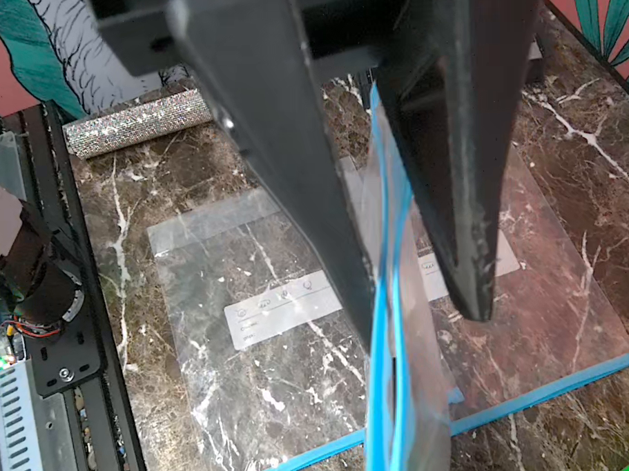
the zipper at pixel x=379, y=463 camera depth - 9 cm
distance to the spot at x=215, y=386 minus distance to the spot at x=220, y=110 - 40 cm
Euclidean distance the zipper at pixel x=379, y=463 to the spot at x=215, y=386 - 43 cm
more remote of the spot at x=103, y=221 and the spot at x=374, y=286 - the spot at x=103, y=221
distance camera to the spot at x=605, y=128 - 58 cm
